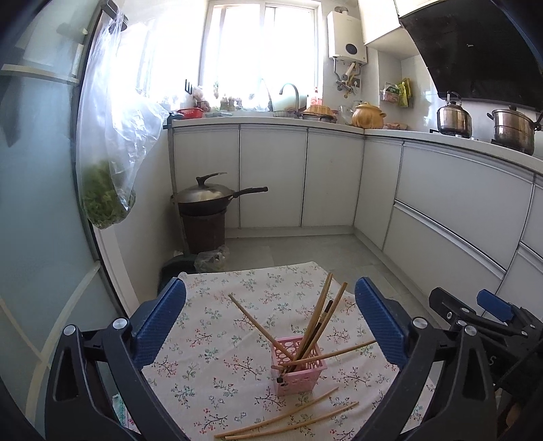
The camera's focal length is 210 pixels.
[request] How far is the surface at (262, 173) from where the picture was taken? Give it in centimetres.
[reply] around 123.6 centimetres
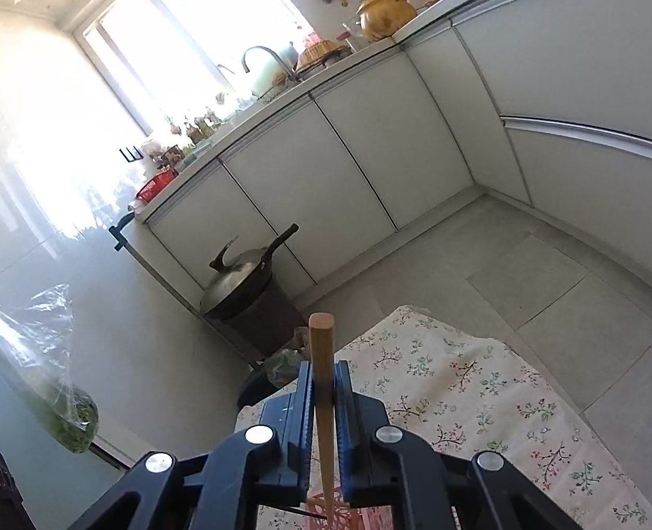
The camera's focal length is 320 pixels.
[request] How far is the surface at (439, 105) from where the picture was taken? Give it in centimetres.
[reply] around 109.6 centimetres
